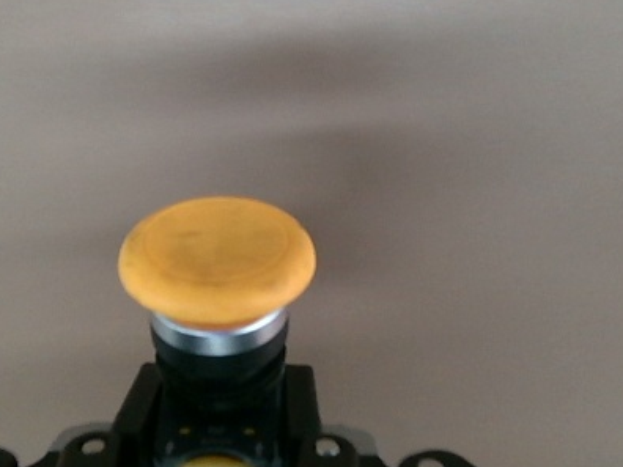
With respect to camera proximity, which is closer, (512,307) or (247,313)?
(247,313)

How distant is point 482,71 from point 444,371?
0.556 feet

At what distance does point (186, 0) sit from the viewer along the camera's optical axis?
0.941 ft

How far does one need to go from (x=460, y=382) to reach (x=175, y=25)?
9.94 inches

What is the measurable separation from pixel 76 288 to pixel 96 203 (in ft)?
0.17

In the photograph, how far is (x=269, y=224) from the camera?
0.15m

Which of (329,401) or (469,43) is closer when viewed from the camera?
(469,43)

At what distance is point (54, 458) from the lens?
11.9 centimetres

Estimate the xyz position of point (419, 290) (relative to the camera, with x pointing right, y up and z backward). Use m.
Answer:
(0.059, -0.030, -0.343)

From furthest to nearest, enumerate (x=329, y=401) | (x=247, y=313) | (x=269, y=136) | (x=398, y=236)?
(x=329, y=401) → (x=398, y=236) → (x=269, y=136) → (x=247, y=313)

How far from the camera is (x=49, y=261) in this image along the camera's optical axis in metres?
0.33

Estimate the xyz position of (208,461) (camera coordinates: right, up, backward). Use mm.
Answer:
(-23, -50, -137)

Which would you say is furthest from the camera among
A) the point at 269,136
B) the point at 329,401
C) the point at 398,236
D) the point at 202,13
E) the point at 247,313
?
the point at 329,401

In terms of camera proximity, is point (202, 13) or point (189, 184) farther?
point (189, 184)

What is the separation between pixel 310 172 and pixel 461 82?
0.09 m

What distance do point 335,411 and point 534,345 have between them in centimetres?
11.9

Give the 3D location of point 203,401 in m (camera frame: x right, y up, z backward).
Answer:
(-0.024, -0.037, -0.138)

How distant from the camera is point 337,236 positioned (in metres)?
0.33

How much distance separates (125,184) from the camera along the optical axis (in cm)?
31.8

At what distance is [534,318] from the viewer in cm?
35.0

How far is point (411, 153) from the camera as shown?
1.038 feet

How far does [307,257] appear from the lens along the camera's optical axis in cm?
14.4

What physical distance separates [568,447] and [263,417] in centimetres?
30.0
